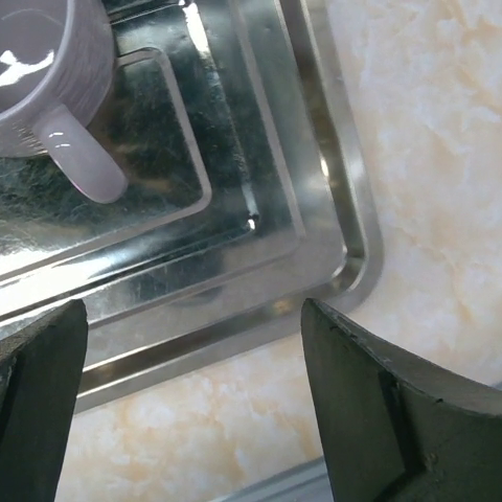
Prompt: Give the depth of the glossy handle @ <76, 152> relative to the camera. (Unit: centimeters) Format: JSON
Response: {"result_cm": 16.2}

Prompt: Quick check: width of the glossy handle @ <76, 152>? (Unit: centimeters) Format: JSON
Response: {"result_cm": 1.7}

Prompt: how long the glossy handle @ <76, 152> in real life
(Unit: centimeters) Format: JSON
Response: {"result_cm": 4.1}

